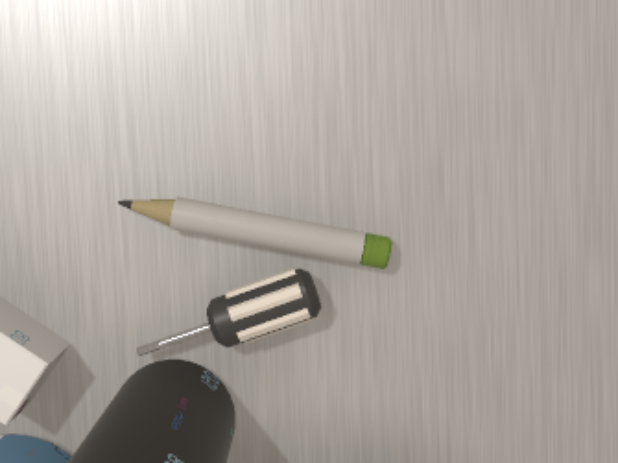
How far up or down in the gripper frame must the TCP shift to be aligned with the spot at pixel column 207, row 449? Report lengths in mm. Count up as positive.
-85
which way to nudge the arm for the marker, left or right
left
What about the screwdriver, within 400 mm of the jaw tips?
Yes.
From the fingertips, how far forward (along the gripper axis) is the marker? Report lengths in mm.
230
